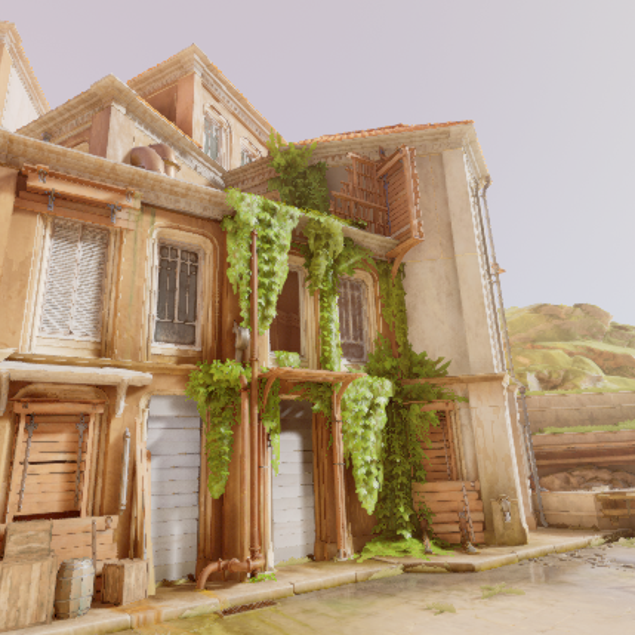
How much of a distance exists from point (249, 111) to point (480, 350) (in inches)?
545

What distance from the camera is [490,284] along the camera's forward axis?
17.1 meters

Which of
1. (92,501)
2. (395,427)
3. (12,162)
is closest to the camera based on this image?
(92,501)

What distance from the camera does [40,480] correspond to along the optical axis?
29.6 ft

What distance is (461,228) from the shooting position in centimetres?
1517

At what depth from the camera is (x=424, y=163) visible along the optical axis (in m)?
16.2

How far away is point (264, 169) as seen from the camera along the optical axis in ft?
57.1

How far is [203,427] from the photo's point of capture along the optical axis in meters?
10.9

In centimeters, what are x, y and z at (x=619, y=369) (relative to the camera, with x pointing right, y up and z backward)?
(1707, -294, -2629)

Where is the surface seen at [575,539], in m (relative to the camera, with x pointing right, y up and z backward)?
(6.88, -5.92, -12.34)

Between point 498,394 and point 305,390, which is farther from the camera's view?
point 498,394

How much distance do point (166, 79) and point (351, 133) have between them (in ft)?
24.0

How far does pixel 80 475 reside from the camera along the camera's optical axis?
9375 millimetres

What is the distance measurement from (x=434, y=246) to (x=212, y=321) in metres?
7.72

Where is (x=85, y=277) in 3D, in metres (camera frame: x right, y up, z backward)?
(-5.21, 0.89, -10.80)

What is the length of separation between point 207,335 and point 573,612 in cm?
904

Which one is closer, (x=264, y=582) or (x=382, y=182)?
(x=264, y=582)

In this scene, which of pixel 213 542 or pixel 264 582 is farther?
pixel 213 542

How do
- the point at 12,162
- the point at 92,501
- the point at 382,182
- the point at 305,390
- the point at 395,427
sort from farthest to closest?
the point at 382,182 > the point at 395,427 > the point at 305,390 > the point at 12,162 > the point at 92,501

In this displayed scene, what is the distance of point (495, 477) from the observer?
12.7 metres

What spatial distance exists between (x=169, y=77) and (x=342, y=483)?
1589cm

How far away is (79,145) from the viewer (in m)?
14.6

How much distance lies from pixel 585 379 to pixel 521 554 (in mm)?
14414
